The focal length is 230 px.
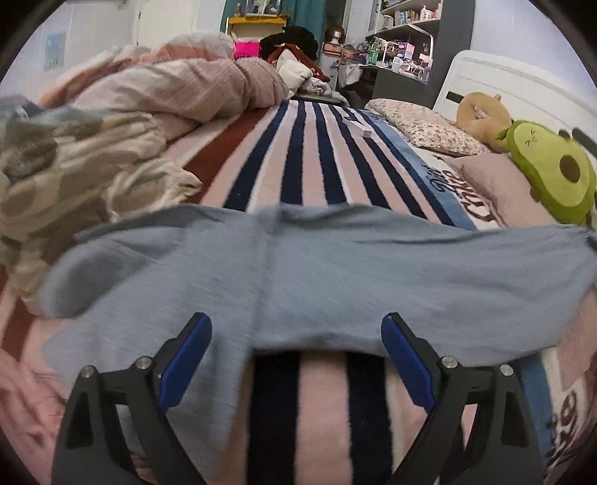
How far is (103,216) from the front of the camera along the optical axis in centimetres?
18.3

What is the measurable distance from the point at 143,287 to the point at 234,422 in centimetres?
12.7

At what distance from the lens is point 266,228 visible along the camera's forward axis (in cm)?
23.8

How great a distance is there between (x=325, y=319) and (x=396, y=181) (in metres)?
0.35

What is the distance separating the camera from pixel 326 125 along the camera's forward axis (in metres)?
0.64

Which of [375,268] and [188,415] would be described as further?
[375,268]

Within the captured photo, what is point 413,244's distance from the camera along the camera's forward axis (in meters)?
0.24

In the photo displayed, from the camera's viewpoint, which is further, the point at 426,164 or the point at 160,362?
the point at 426,164

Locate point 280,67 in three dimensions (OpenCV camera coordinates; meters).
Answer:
(-0.119, -1.389, 1.317)

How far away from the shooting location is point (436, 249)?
0.24 m

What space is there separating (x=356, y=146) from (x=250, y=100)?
374 millimetres

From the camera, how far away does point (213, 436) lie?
0.329 ft

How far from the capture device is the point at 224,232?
225 millimetres

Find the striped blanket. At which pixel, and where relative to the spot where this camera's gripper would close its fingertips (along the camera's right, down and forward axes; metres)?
(321,160), offset (0.050, -0.211, 0.292)

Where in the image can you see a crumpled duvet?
(93, 149)

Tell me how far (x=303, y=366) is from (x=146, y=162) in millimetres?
309

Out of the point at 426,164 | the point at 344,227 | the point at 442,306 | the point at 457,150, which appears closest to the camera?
the point at 442,306

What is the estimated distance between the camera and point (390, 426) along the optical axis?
0.389ft

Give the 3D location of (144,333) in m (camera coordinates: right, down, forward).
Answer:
(-0.111, 0.061, 0.133)
